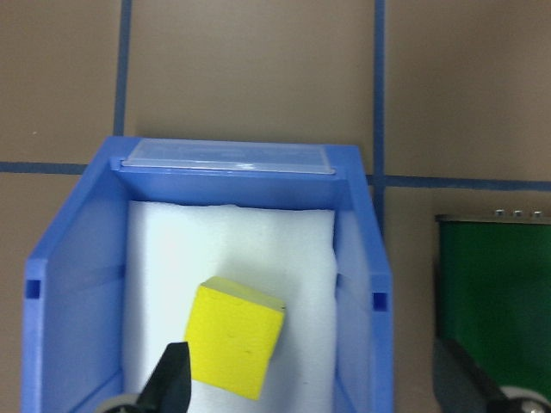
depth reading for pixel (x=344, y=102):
366 millimetres
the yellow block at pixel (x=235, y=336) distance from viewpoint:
260 millimetres
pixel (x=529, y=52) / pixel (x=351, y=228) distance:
260 millimetres
